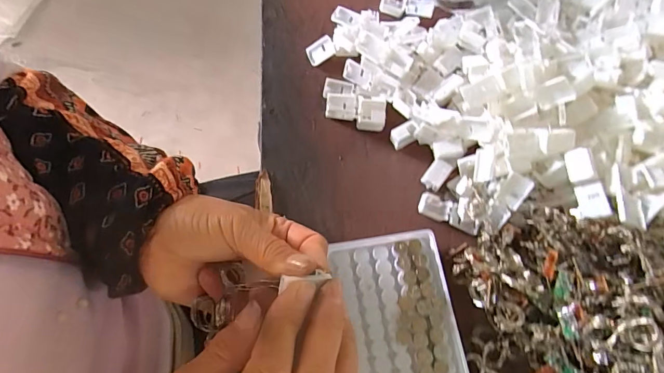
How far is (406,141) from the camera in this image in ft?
1.24

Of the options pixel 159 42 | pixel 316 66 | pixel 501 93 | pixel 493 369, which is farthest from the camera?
pixel 159 42

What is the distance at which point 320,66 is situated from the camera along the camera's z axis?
403 mm

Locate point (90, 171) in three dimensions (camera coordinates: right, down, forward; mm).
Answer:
(-158, -10, 262)

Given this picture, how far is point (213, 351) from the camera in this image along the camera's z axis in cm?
20.1

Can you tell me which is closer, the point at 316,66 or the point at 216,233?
the point at 216,233

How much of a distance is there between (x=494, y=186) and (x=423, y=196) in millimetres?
64

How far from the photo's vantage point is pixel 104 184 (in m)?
0.26

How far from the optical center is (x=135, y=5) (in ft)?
4.26

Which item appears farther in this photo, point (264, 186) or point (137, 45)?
point (137, 45)

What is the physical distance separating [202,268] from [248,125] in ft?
3.47

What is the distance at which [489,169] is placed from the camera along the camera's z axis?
32.5cm

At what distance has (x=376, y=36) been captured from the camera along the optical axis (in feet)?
1.26

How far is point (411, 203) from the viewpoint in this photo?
0.36 meters

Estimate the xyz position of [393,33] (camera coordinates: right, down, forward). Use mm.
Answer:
(60, -149, 392)

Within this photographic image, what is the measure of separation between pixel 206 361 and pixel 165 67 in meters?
1.22

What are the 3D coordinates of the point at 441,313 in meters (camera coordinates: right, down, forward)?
(0.085, 0.099, 0.312)

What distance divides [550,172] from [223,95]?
42.83 inches

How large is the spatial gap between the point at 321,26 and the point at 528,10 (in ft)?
0.70

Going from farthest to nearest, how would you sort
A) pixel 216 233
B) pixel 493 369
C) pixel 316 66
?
pixel 316 66
pixel 493 369
pixel 216 233

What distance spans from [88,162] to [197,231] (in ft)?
0.31

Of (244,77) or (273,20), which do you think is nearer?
(273,20)

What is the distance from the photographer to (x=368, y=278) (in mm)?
320
